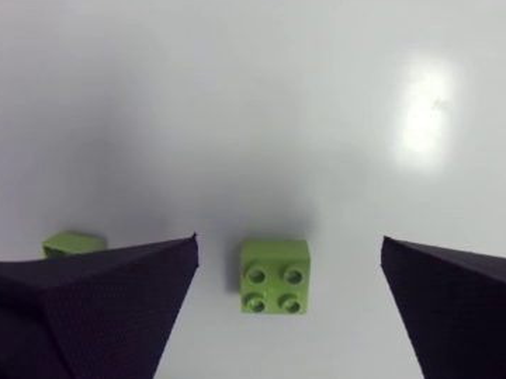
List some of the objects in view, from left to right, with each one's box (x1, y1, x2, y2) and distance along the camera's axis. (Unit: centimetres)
- green toy block: [42, 232, 105, 258], 13.2 cm
- green toy block: [239, 240, 311, 314], 13.6 cm

